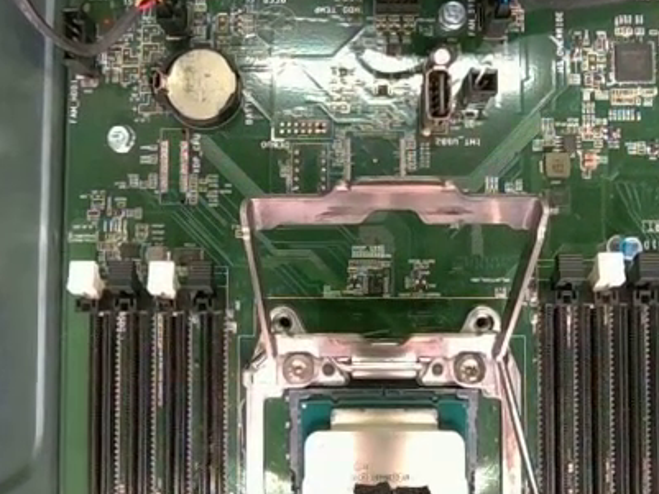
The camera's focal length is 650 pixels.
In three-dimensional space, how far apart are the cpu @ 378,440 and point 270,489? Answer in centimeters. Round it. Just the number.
3
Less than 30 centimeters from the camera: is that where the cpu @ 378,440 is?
yes
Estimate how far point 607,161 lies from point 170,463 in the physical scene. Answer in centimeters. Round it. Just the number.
15
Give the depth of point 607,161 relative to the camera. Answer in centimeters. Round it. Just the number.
18
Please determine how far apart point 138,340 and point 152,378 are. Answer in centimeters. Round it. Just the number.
1
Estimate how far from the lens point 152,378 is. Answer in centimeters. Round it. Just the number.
18
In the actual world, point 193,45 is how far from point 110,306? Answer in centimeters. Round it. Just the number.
8
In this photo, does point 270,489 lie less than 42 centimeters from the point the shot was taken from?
yes
